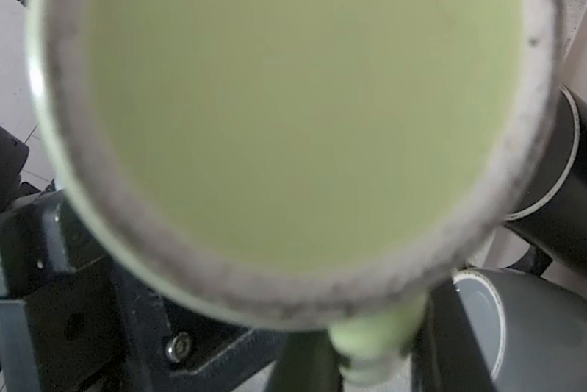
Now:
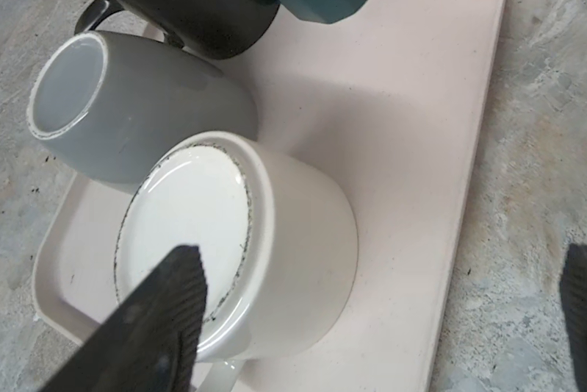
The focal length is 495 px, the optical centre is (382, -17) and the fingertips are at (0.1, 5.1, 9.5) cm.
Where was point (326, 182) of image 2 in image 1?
out of view
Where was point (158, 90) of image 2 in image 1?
[541, 351]
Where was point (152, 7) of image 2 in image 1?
[523, 230]
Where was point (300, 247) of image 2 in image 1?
out of view
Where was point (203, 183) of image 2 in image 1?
out of view
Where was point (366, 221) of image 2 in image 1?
out of view
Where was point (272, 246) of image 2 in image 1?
out of view
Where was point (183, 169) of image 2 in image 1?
out of view
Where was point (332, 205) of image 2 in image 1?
out of view
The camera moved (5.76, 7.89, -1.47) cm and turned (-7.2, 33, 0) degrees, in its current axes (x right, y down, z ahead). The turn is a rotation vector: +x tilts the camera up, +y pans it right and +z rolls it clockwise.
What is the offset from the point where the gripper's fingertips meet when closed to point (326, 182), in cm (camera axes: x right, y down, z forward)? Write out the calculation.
Match in image 1: out of view, so can't triangulate
Depth by eye ~ 26.0 cm
Right of the camera ~ -2.9 cm
Down from the camera ~ 9.7 cm
From the fingertips = (right, down, depth) - fingertips = (-2.9, 9.7, 26.0) - (0.1, 5.1, 9.5) = (-3.0, 4.6, 16.5) cm
If I closed now, would that point be between the fingertips? no
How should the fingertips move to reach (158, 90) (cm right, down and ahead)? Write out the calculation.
Match in image 1: (541, 351)
Lens distortion: small
Corrected for the turn = (541, 351) rotated by (7.2, -33, 0) degrees = (246, 258)
Shift in y = 258 - 90 = 168 px
Pixels from centre = 258 - (-17) = 275 px
Depth = (focal length * move down - pixels from centre * move ahead) / shift = (495 * 7.89 - 275 * (-1.47)) / 168 = (3905.55 - (-404.25)) / 168 = 4309.8 / 168 = 25.7 cm
Right of the camera ~ -11.6 cm
Down from the camera ~ 5.1 cm
From the fingertips = (right, down, depth) - fingertips = (-11.6, 5.1, 25.7) - (0.1, 5.1, 9.5) = (-11.7, 0.0, 16.2) cm
If I closed now, would that point be between the fingertips? no
